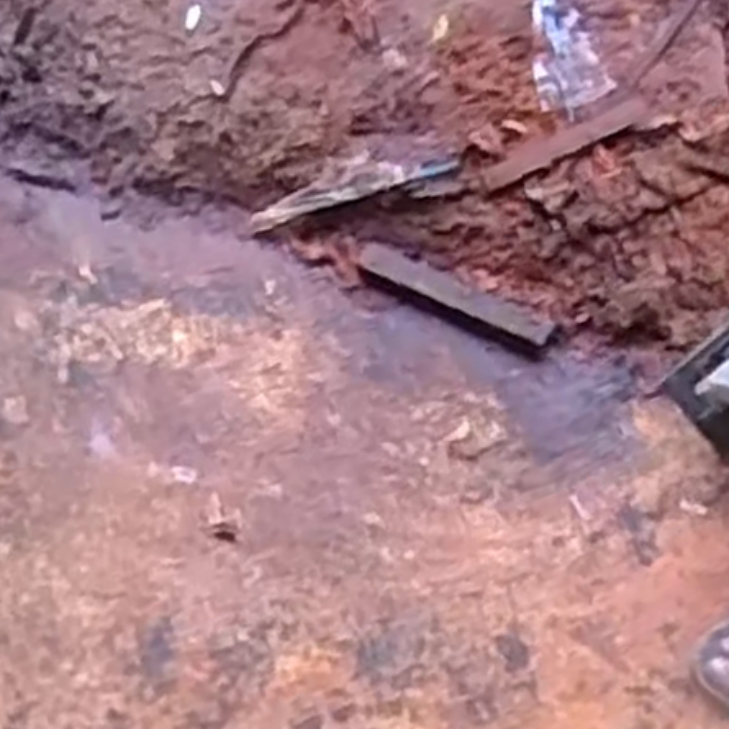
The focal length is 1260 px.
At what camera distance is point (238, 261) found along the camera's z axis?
5.470 feet

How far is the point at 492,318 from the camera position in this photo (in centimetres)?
157.8

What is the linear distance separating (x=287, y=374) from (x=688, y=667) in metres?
0.597

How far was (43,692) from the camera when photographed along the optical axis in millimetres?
1474

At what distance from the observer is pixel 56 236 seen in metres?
1.731

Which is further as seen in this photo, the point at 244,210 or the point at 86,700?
the point at 244,210

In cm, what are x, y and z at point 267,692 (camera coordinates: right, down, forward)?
(-10.6, 36.2, 143.3)

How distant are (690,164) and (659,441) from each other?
1.086 feet

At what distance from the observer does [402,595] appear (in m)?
1.460

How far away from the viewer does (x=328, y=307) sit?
5.346 feet

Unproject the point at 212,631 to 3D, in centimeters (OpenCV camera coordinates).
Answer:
(-17.2, 30.3, 147.4)

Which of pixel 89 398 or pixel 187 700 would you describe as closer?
pixel 187 700

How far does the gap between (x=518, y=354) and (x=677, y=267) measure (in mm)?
222

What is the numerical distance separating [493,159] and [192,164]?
415mm

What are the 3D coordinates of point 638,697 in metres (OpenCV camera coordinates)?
(0.295, 0.358, 1.363)

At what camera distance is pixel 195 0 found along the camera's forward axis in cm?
166.2

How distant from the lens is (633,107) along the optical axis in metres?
1.492

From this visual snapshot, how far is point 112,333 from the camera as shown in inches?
64.26

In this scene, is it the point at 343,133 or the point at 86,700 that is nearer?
the point at 86,700

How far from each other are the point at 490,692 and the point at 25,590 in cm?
55.7

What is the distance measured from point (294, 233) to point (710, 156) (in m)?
0.545
